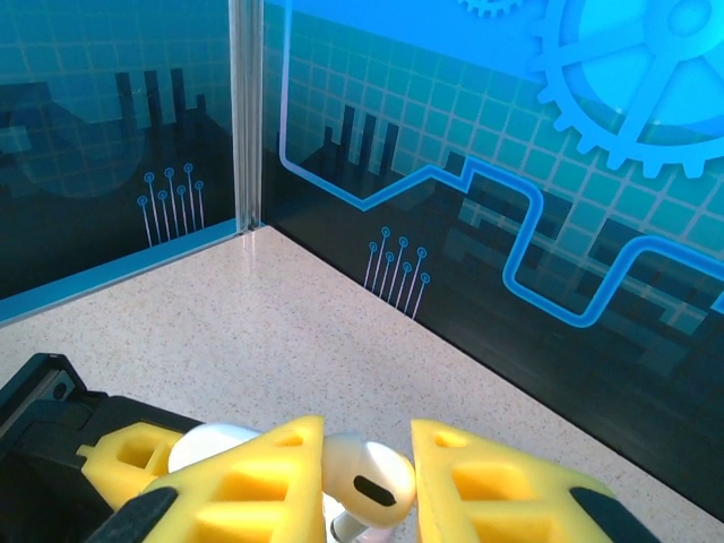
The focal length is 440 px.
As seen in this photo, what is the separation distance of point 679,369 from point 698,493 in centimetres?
17.5

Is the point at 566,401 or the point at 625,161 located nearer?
the point at 625,161

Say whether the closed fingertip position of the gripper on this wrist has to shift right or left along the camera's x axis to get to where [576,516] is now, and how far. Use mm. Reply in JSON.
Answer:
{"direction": "right", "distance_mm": 26}

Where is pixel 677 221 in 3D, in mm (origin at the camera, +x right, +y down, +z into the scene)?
(329, -58, 460)

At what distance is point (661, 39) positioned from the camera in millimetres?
415

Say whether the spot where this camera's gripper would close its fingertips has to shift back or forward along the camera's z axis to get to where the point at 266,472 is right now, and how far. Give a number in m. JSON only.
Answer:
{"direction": "back", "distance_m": 0.022}

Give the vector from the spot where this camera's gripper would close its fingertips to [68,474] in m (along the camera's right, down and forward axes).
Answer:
(-0.089, 0.024, 0.037)

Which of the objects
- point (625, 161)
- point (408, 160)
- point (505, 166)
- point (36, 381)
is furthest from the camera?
point (408, 160)

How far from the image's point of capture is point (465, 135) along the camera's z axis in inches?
22.83

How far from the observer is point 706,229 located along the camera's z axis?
445mm

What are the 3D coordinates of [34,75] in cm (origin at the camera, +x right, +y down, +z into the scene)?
(-42.7, -26.1, 56.9)

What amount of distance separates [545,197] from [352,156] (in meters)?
0.316

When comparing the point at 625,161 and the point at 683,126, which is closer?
the point at 683,126

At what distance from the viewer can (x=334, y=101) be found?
0.702 metres

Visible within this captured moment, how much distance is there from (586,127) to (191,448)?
0.513 meters

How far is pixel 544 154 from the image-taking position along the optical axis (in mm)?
523

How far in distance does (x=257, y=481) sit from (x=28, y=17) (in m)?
0.703

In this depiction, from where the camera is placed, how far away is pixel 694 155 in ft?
1.415

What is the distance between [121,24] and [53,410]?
2.180ft

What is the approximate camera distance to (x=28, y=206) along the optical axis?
0.636 meters

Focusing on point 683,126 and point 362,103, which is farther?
point 362,103

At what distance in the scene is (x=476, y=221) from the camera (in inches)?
24.18

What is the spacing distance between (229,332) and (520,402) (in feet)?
1.464

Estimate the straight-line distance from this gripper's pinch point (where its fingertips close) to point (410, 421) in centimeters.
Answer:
52.7

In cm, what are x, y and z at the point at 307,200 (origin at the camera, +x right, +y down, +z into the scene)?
(-10.6, -14.1, 83.0)

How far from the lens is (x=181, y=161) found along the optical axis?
30.95 inches

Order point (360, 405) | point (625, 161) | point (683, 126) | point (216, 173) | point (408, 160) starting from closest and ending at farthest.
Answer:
point (683, 126) < point (625, 161) < point (360, 405) < point (408, 160) < point (216, 173)
